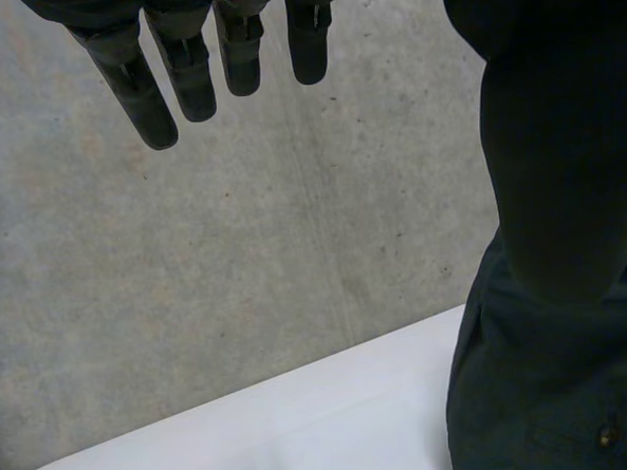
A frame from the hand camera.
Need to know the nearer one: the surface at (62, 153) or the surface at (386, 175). The surface at (62, 153)
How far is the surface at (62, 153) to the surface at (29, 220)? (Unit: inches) Around 4.2in
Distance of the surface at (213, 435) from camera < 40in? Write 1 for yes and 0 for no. 1
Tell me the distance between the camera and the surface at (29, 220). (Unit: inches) Around 23.3in
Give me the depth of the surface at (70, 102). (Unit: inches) Around 23.4in
